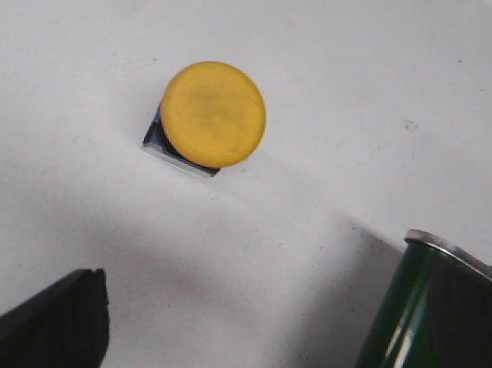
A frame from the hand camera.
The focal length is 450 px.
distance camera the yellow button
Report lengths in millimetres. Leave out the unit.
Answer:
163
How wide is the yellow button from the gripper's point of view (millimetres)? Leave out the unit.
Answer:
38
